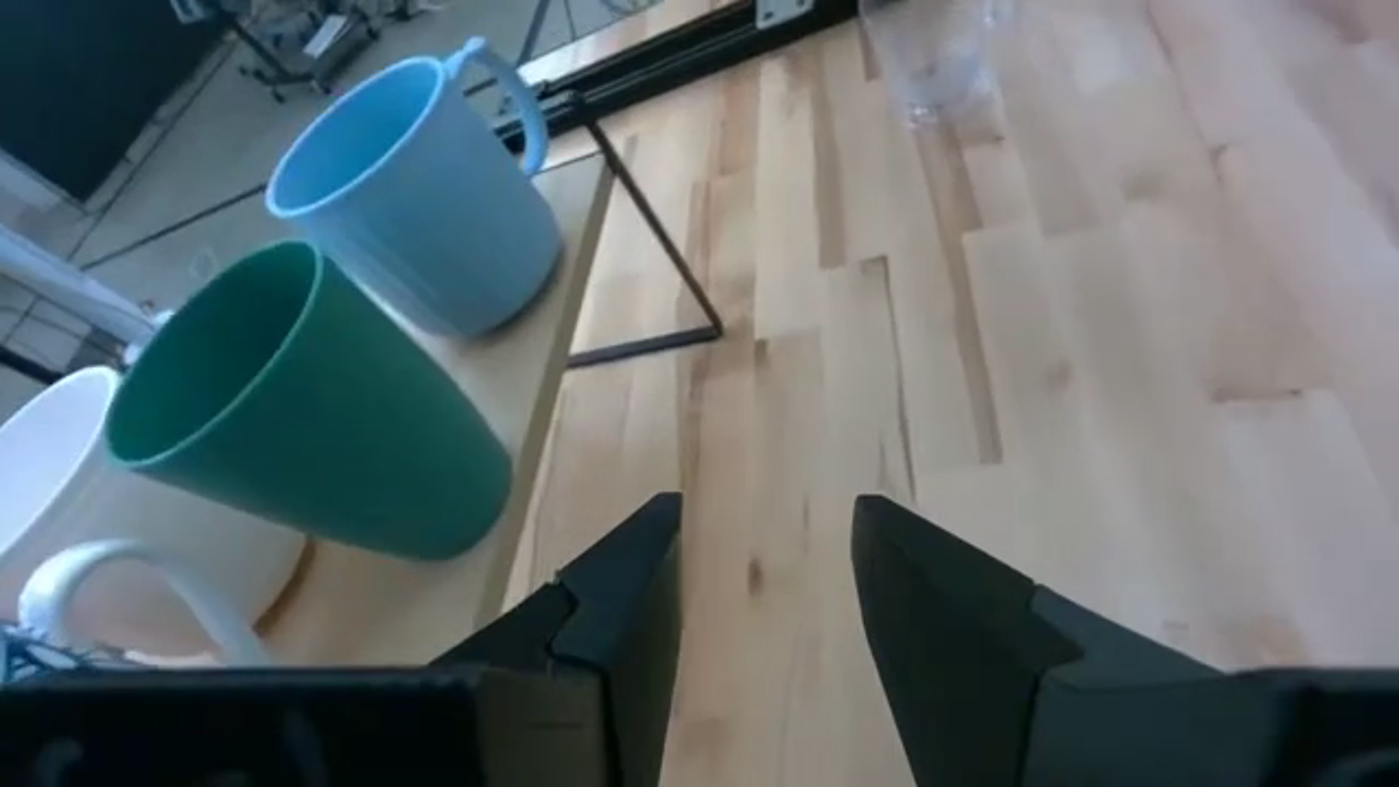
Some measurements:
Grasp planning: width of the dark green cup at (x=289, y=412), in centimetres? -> I'd put it at 6.6 centimetres.
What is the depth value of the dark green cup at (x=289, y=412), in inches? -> I'd estimate 7.1 inches.
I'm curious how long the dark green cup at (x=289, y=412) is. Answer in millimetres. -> Around 109 millimetres, longest side.
